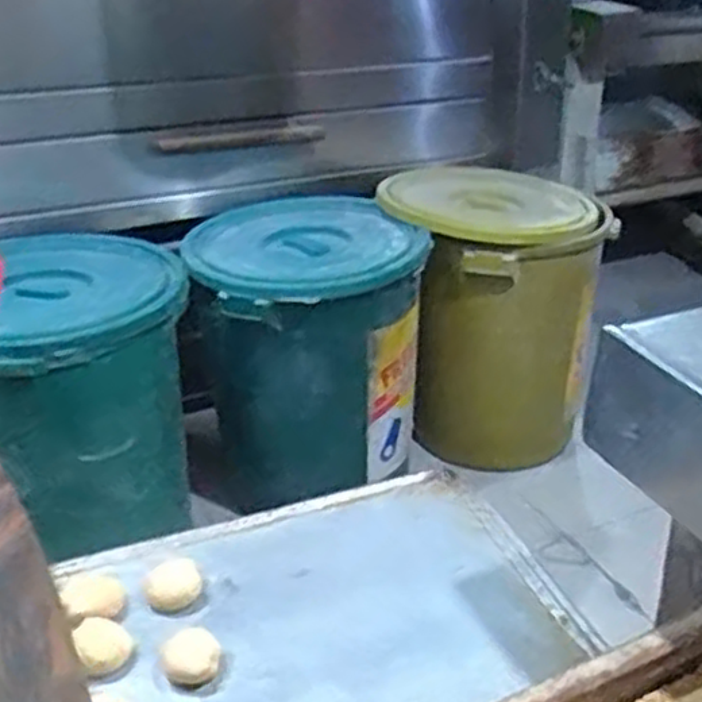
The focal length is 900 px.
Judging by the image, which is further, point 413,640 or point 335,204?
point 335,204

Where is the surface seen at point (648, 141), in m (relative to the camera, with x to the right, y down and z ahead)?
(0.722, -0.508, 2.135)

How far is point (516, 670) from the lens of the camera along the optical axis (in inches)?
27.60

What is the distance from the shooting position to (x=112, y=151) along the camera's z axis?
1.583 m

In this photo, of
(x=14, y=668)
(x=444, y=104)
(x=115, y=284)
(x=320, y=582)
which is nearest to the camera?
(x=14, y=668)

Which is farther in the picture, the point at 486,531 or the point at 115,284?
the point at 115,284

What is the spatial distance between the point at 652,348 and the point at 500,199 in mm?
1135

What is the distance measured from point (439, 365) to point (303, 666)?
1184 mm

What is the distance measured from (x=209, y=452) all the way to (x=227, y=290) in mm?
421

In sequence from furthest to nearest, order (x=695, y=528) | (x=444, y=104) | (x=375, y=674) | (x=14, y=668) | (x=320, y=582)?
1. (x=444, y=104)
2. (x=320, y=582)
3. (x=375, y=674)
4. (x=695, y=528)
5. (x=14, y=668)

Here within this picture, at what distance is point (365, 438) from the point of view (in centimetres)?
160.1

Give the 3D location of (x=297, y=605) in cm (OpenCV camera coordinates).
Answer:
(-4.7, 22.7, 79.9)

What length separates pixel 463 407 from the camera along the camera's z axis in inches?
73.58

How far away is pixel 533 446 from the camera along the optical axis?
1755 millimetres

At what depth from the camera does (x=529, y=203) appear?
1.718m

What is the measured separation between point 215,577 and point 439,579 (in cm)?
20.4

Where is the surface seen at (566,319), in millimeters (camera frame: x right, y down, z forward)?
(410, -60, 1677)

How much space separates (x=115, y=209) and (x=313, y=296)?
398 mm

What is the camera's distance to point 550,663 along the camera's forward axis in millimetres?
706

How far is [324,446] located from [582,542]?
51.8 centimetres

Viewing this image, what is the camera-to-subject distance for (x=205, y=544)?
2.794 ft

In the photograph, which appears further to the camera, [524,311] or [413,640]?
[524,311]

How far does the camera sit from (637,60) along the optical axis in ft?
7.125
